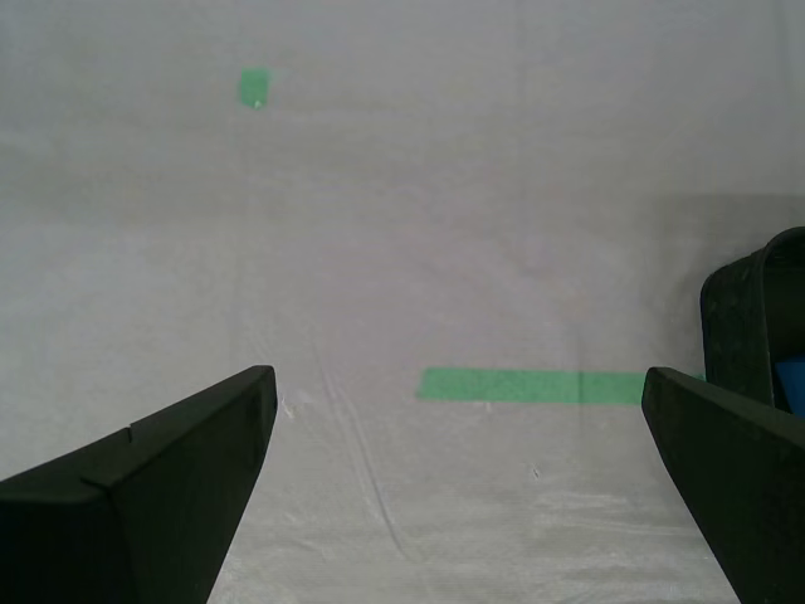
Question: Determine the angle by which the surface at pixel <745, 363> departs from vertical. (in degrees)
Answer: 5

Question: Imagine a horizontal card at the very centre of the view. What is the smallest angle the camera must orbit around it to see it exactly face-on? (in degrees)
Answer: 8

